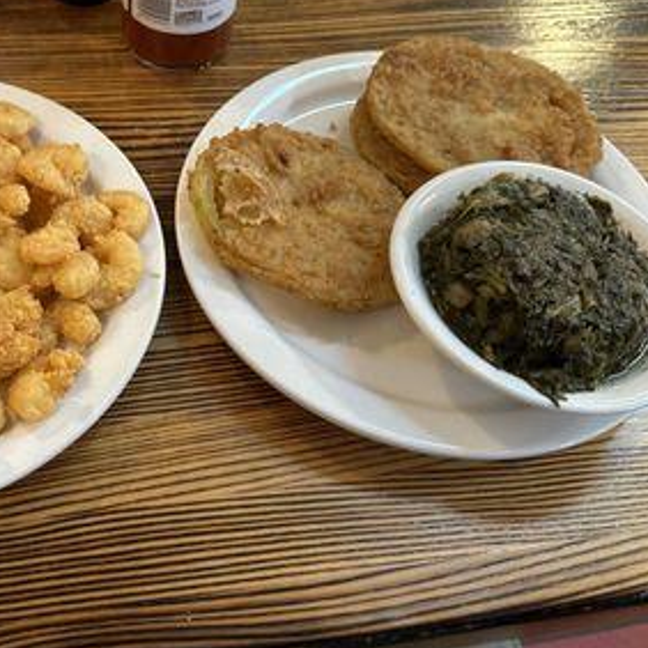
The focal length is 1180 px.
how far between point (511, 320) and the white ceramic bowl at (644, 233)
Tell me briefly. -> About 3.3 in apart.
Report the depth value at the pile of fried shrimp. Tell me briefly. -> Around 20.4 in.
Quick one: depth of the cooked greens in bowl at (543, 283)? Tell me briefly. -> 18.6 in or so.
How far is the pile of fried shrimp at (1, 251) located from the cooked greens in bowl at (543, 283)? Tell me briefly. -> Roughly 9.0 in.
How far into the scene is the white ceramic bowl at (644, 233), counting from the camera? Tell me briefly. -> 20.0 in or so.
In this photo, does point (511, 320) lie less than 26 in from the point the shot was taken from? True or false? -> true
Give the depth of point (334, 235) relative to the camera. Tell me briefly. -> The depth is 20.9 in.
